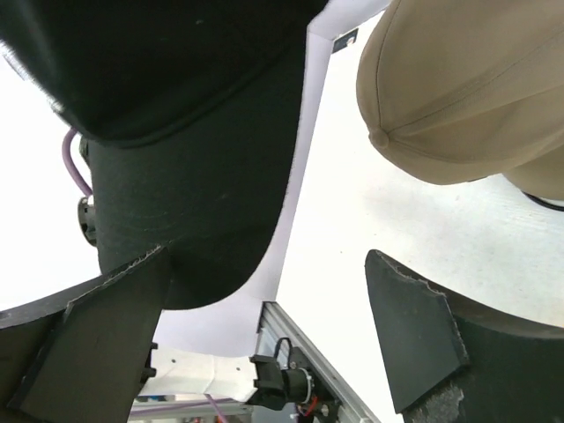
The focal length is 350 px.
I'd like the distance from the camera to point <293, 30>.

That's 11.3 centimetres.

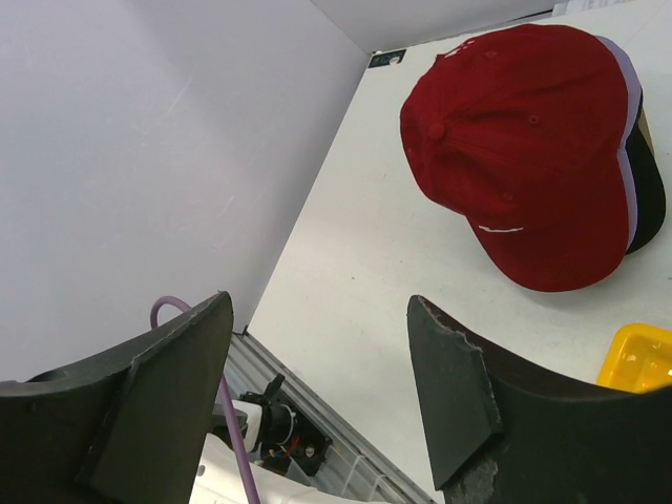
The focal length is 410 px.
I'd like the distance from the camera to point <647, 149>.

That's 37.2 centimetres.

